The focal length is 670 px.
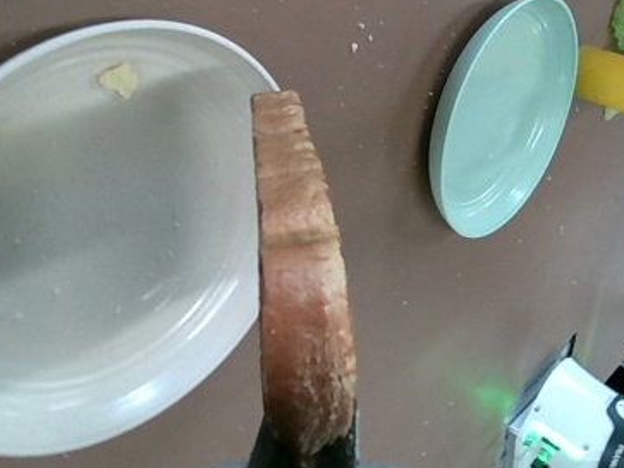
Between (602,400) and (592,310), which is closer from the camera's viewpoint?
(602,400)

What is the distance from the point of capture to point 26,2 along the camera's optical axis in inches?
9.72

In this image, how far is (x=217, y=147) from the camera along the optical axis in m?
0.33

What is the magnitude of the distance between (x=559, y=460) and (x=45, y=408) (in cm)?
78.3

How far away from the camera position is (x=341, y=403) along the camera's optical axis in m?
0.13

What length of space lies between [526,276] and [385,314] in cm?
27.3

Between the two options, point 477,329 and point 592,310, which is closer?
point 477,329

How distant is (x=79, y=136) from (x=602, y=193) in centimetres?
73.3

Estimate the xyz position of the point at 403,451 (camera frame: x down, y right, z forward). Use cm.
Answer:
(21.6, 9.2, 67.7)

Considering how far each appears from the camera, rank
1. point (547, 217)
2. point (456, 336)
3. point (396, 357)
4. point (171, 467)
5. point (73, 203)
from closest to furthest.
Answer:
point (73, 203) < point (171, 467) < point (396, 357) < point (456, 336) < point (547, 217)

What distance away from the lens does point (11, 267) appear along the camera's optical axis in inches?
10.90

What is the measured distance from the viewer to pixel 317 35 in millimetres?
359

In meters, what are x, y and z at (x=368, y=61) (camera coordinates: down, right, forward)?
(-0.106, 0.035, 0.399)

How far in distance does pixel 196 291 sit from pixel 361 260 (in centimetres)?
15.7

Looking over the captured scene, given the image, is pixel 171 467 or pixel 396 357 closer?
pixel 171 467

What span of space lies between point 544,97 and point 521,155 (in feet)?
0.18

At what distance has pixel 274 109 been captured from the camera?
18.4 cm

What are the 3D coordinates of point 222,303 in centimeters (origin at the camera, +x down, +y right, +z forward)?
(3.7, -4.8, 36.8)

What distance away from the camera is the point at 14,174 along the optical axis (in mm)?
264

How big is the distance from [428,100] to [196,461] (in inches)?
11.20

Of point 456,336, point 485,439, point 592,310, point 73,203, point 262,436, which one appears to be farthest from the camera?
point 592,310

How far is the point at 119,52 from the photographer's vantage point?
0.27 m

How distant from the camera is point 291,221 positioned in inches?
5.41
